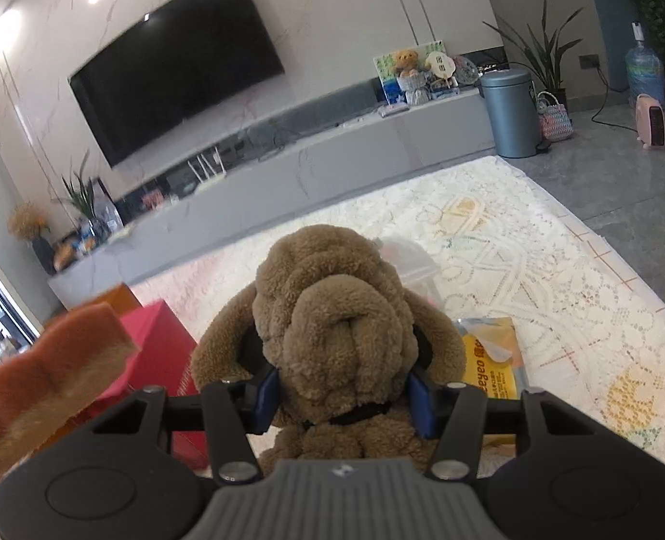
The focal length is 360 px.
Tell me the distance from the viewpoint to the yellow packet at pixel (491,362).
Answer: Estimated at 21.8cm.
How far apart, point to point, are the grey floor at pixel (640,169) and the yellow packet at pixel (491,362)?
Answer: I get 149.4cm.
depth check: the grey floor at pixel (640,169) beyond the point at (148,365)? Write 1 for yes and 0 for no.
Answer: 1
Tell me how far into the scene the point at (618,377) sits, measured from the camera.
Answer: Somewhere near 20.3cm.
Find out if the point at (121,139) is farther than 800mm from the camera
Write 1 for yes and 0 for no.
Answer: 1
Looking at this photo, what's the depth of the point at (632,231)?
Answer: It's about 82.2cm away.
